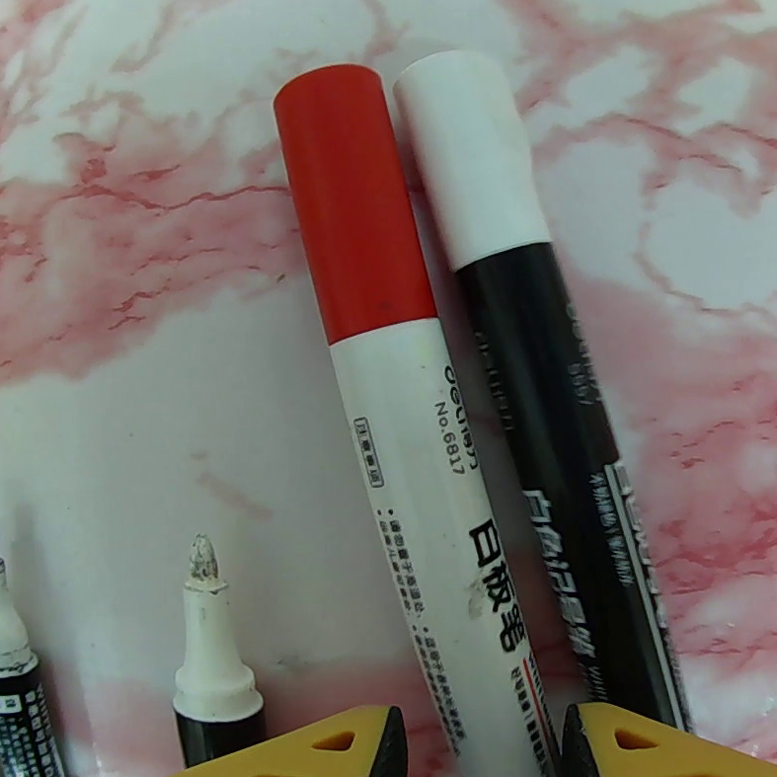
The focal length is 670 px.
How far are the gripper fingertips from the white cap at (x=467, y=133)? 3.3 in
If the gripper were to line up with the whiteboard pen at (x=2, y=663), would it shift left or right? left
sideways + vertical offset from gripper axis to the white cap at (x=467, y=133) right: 0.2 in; up: 3.0 in
